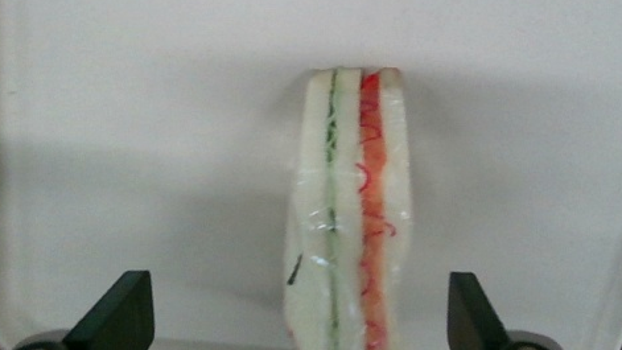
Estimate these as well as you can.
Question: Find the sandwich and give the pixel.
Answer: (350, 242)

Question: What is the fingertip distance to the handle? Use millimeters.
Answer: Not in the image

